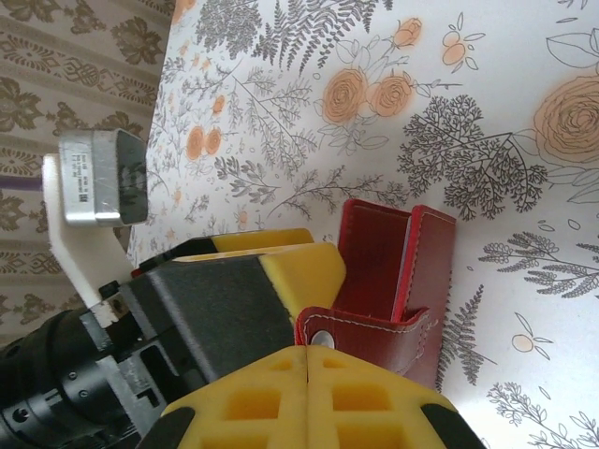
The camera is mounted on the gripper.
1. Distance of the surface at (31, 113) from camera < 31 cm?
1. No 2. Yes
1
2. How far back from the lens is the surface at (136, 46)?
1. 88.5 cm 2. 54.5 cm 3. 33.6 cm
2
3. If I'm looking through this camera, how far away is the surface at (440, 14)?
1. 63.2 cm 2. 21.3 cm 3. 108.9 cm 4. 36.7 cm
2
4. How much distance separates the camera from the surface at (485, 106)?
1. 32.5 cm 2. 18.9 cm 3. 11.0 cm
2
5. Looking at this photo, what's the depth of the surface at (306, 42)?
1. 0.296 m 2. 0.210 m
1
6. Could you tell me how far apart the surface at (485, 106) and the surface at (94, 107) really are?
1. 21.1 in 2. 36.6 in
1
